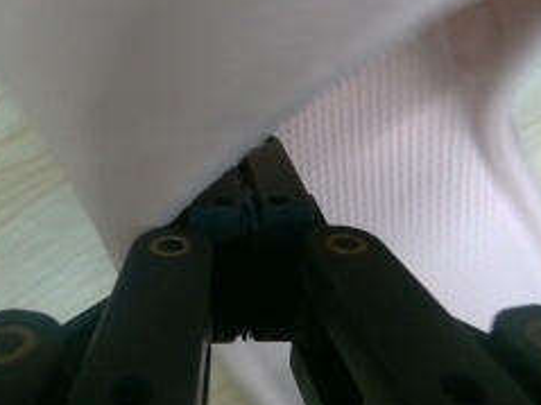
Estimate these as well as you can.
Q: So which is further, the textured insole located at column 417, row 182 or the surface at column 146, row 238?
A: I think the textured insole located at column 417, row 182.
